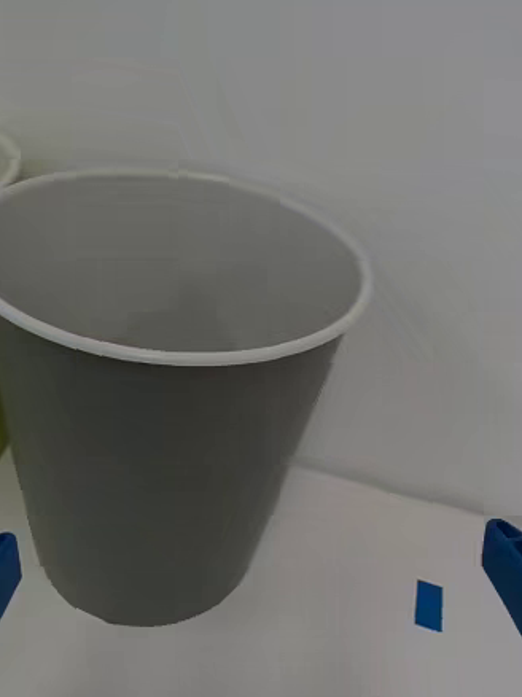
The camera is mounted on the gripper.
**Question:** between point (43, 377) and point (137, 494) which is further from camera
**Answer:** Point (137, 494) sits farther back.

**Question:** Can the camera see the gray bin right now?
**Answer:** Yes

